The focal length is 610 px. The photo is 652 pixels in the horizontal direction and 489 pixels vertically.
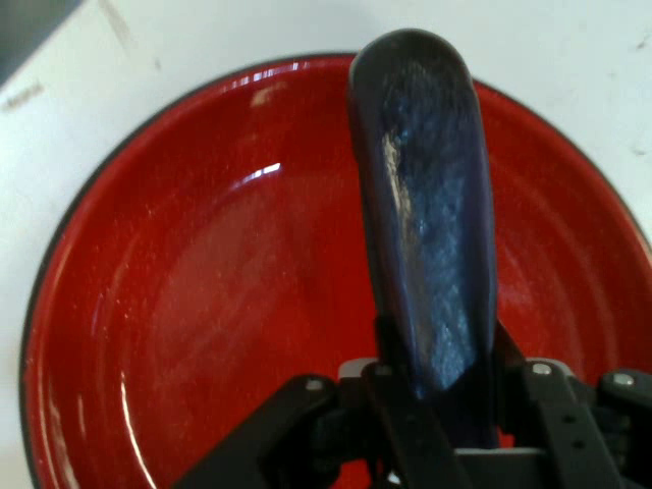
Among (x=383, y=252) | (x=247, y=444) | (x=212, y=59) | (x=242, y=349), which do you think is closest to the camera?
(x=247, y=444)

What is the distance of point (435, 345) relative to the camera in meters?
0.152

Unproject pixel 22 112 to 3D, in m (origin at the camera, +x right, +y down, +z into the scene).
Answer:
(-0.129, -0.056, 0.264)

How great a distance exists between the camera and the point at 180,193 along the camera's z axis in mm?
246

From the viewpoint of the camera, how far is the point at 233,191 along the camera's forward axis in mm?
256

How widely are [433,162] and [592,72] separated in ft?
0.623

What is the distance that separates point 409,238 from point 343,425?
1.86 inches

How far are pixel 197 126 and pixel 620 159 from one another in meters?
0.193

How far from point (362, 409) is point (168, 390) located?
127 mm

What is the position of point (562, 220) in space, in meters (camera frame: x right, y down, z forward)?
(0.098, -0.010, 0.258)

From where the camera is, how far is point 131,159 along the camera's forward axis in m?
0.227

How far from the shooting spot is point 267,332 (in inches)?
9.75

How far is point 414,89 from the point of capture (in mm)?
150

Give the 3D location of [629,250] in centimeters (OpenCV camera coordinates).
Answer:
(11.9, 0.2, 24.5)

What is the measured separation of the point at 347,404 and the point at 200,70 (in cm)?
19.2

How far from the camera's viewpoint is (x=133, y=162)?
0.747 feet

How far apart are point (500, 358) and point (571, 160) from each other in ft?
0.421

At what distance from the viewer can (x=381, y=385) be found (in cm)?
12.5

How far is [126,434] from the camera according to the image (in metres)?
0.228

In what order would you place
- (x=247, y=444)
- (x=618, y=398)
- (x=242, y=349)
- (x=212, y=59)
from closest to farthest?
(x=247, y=444) → (x=618, y=398) → (x=242, y=349) → (x=212, y=59)

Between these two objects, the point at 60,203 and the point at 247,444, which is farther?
the point at 60,203

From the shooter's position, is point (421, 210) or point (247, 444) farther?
point (421, 210)
